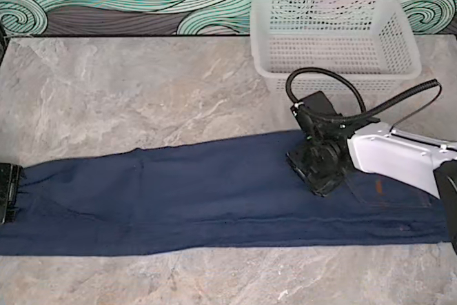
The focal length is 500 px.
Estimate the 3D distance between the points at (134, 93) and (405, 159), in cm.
67.6
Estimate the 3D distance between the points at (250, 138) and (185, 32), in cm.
36.6
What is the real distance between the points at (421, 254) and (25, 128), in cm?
82.9
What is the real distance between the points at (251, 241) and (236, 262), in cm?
4.6
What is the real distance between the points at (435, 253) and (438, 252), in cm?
0.6
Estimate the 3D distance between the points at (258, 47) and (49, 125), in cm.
48.2
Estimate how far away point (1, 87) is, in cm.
114.4
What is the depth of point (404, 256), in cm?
89.3
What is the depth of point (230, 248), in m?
0.902
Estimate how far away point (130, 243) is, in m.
0.906
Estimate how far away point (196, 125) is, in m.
1.081
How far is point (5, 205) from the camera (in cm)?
84.9
